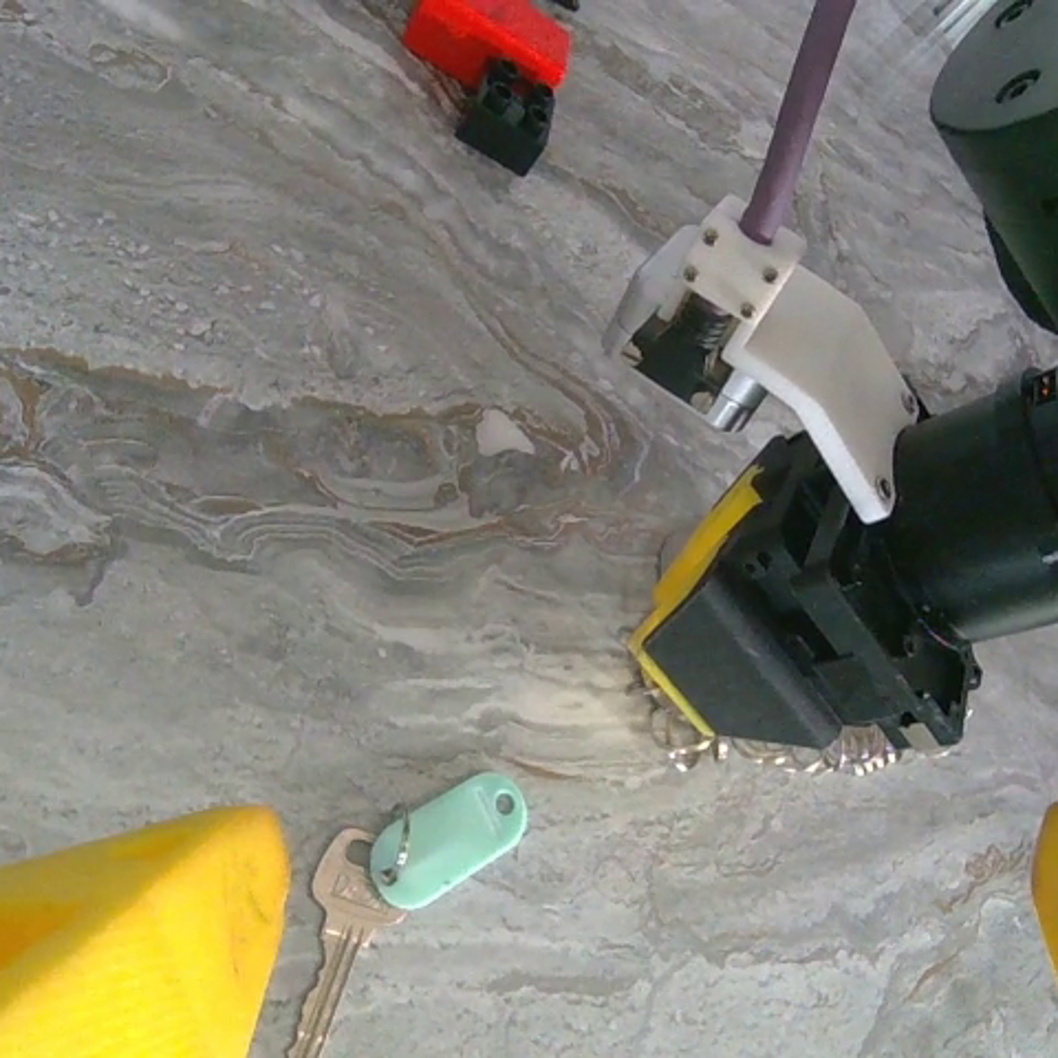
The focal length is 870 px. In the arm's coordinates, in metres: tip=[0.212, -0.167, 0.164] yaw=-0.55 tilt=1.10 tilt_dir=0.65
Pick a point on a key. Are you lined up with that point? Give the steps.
Key: pixel (342, 891)
Where the gripper would land if it went straight down: (278, 949)
Offset right in the picture ≈ 0.013 m
Offset up in the picture ≈ 0.014 m
Picture right, in the arm's axes = (cos(yaw), sin(yaw)) = (cos(-0.55), sin(-0.55)) = (0.853, -0.523)
Picture up, in the arm's axes = (-sin(yaw), cos(yaw)) = (0.523, 0.853)
Move = offset right · picture right + offset up · picture up = 0.013 · (0.853, -0.523) + 0.014 · (0.523, 0.853) = (0.018, 0.005) m
Target = tip + move = (0.212, -0.167) + (0.018, 0.005) = (0.230, -0.162) m
Distance to move = √(0.018² + 0.005²) = 0.019 m
Lined up (within 0.02 m)? 0.019 < 0.02, so yes
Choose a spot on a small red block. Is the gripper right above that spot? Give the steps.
Small red block: pixel (455, 34)
Where the gripper would land if it went straight down: (278, 949)
Offset right in the picture ≈ -0.011 m (measured in the arm's xy plane; from this camera angle, the point appears right of the landing spot)
Offset up in the picture ≈ 0.317 m
Picture right, in the arm's axes = (cos(yaw), sin(yaw)) = (cos(-0.55), sin(-0.55)) = (0.853, -0.523)
Picture up, in the arm's axes = (-sin(yaw), cos(yaw)) = (0.523, 0.853)
Move = offset right · picture right + offset up · picture up = -0.011 · (0.853, -0.523) + 0.317 · (0.523, 0.853) = (0.156, 0.276) m
Target = tip + move = (0.212, -0.167) + (0.156, 0.276) = (0.368, 0.109) m
Distance to move = √(0.156² + 0.276²) = 0.317 m
Lined up (within 0.02 m)? 0.317 ≥ 0.02, so no
